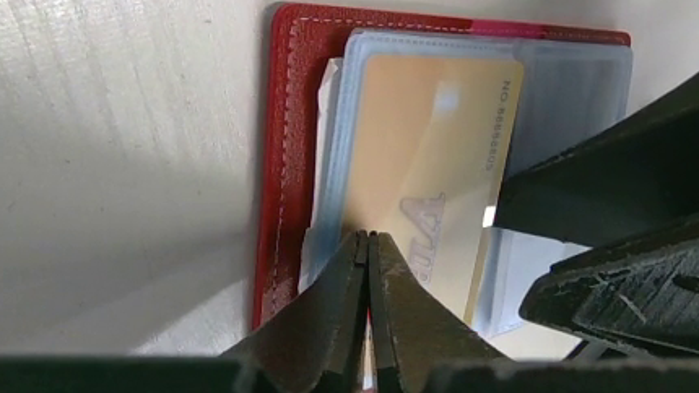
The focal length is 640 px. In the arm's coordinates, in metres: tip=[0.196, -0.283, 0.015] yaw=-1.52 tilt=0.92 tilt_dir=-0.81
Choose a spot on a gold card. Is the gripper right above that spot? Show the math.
Gold card: at (436, 171)
Spot straight below the gripper: (342, 236)
Error right in the image ≈ 0.025 m
Error up in the image ≈ 0.013 m
Image right, in the arm's axes = (cos(yaw), sin(yaw)) = (cos(-1.52), sin(-1.52)) = (0.051, -0.999)
Image up, in the arm's axes = (-sin(yaw), cos(yaw)) = (0.999, 0.051)
Move = error right × image right + error up × image up = 0.025 × (0.051, -0.999) + 0.013 × (0.999, 0.051) = (0.014, -0.024) m
Target = tip + move = (0.196, -0.283) + (0.014, -0.024) = (0.210, -0.307) m
Distance to move = √(0.014² + (-0.024)²) = 0.028 m
Lined up (within 0.02 m)? 0.028 ≥ 0.02, so no
